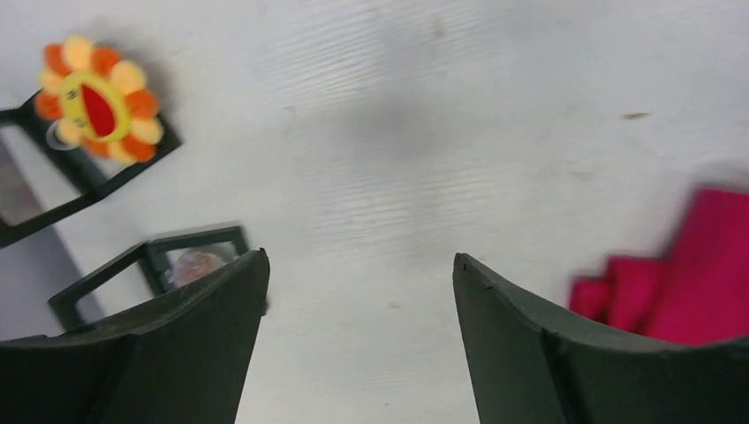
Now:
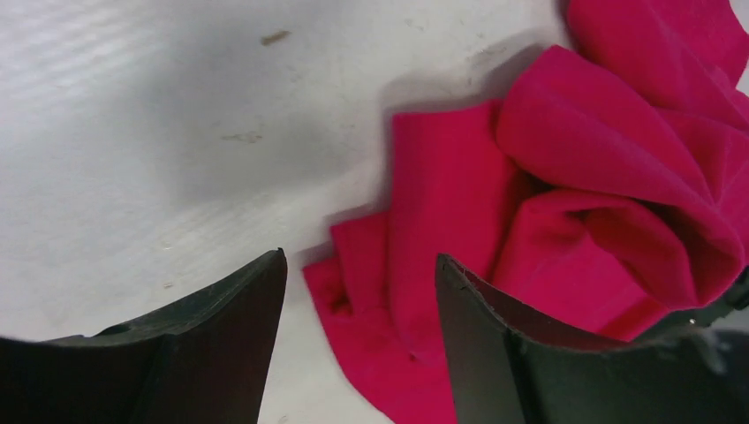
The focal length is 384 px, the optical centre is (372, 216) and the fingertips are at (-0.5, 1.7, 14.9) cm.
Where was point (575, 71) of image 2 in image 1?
out of view
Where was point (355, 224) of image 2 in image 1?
[631, 263]
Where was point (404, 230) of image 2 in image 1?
[683, 277]
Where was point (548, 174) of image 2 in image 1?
out of view
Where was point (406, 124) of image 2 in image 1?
[709, 197]
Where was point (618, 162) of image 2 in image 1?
out of view
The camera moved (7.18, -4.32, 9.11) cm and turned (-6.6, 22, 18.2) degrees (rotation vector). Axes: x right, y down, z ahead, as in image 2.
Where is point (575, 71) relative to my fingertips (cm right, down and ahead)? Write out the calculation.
In image 1: out of view, so can't triangulate
Estimated depth ≈ 18.1 cm
Right of the camera = (x - centre x) × depth / focal length = (575 - 372) × 18.1 / 384 = 9.6 cm
Down from the camera = (y - centre y) × depth / focal length = (71 - 216) × 18.1 / 384 = -6.8 cm
From the fingertips = (right, down, depth) - fingertips = (9.6, -6.8, 18.1) - (-0.5, 1.7, 14.9) = (10.1, -8.5, 3.2) cm
Is that point where the fingertips would close? no
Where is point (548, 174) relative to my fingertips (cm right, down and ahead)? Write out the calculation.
In image 1: out of view, so can't triangulate
Estimated depth ≈ 17.8 cm
Right of the camera = (x - centre x) × depth / focal length = (548 - 372) × 17.8 / 384 = 8.2 cm
Down from the camera = (y - centre y) × depth / focal length = (174 - 216) × 17.8 / 384 = -1.9 cm
From the fingertips = (right, down, depth) - fingertips = (8.2, -1.9, 17.8) - (-0.5, 1.7, 14.9) = (8.7, -3.6, 2.9) cm
Is that point where the fingertips would close? no
